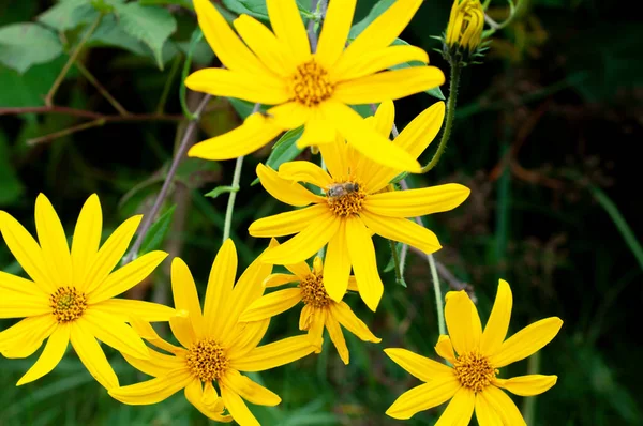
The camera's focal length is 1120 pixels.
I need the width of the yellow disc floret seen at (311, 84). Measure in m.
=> 0.015 m.
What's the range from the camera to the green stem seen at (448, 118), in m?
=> 0.384 m.
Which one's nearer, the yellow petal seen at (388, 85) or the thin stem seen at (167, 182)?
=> The yellow petal.
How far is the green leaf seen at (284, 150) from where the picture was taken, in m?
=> 0.426 m.
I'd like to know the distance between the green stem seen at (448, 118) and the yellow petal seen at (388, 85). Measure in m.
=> 0.025 m.
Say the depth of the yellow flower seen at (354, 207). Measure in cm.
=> 41.0 cm.
